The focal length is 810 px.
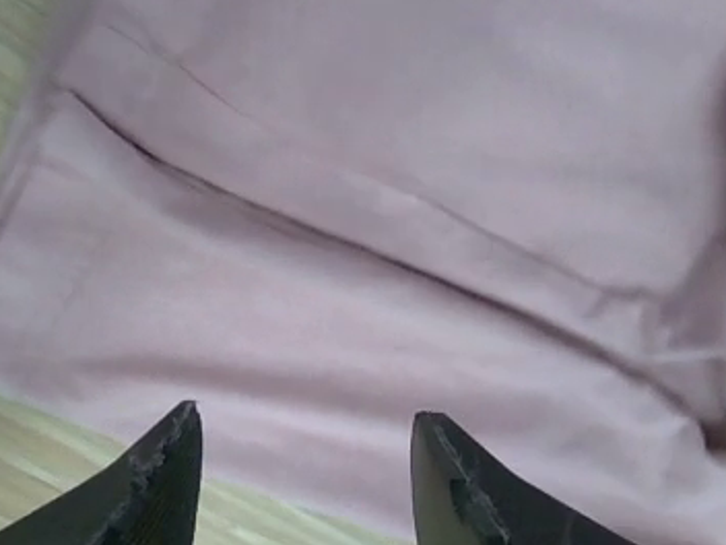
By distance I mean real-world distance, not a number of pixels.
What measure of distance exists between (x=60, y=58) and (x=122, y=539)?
0.171 metres

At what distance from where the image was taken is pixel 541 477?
0.295 meters

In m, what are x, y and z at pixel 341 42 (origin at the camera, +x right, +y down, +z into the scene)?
(-0.006, -0.063, 0.226)

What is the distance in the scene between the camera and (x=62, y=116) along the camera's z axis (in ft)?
0.737

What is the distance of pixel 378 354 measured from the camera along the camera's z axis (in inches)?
10.56

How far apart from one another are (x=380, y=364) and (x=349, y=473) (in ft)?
0.149

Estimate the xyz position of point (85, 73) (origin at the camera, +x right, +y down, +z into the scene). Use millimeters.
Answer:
(-76, -54, 221)

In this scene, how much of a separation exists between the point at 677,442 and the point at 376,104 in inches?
6.47

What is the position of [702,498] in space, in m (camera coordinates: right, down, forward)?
(0.128, 0.086, 0.305)

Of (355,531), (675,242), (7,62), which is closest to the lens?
(7,62)

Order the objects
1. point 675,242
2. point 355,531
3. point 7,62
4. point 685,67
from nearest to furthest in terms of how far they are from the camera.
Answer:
point 7,62, point 685,67, point 675,242, point 355,531

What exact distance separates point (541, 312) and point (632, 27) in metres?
0.090

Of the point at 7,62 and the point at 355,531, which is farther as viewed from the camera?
the point at 355,531

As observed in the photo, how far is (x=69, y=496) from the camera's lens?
9.7 cm

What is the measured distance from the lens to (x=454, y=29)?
22.8cm

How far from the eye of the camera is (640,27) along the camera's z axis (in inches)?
9.12

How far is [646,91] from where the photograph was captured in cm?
24.1

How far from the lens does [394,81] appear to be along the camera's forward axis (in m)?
0.233

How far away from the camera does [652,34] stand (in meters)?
0.233

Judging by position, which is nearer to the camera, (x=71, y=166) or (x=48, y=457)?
(x=71, y=166)

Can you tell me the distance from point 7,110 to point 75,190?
0.028m

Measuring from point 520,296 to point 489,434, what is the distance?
0.053 m
